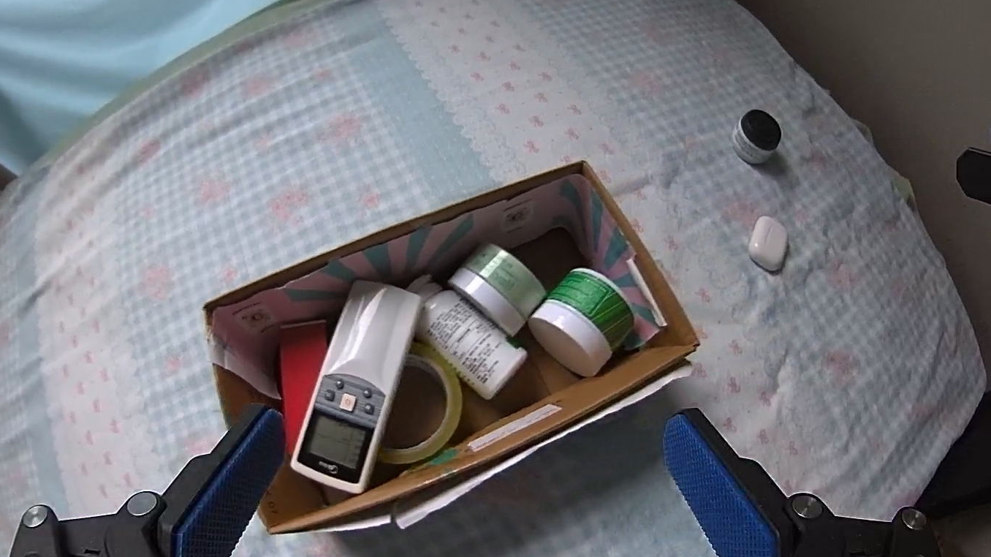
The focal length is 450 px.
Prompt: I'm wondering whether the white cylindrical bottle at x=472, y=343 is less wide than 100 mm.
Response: Yes

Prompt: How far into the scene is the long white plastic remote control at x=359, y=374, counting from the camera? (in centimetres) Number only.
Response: 31.7

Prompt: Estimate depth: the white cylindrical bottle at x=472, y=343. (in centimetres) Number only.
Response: 34.3

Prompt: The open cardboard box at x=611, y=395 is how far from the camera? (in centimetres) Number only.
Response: 26.9

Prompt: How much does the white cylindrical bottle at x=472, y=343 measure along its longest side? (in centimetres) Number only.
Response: 9.1

